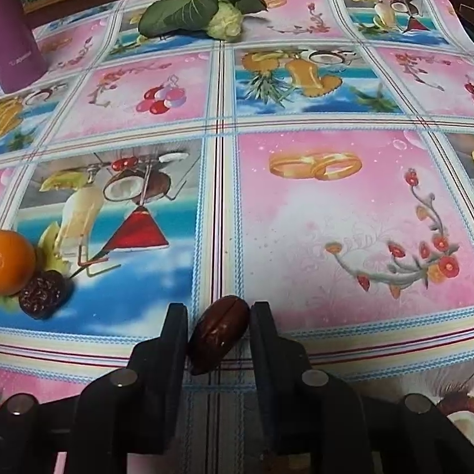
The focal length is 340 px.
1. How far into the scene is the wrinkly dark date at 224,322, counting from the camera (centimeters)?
11.7 cm
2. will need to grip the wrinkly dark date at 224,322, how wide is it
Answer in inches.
0.6 in
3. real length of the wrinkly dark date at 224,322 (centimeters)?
3.1 cm
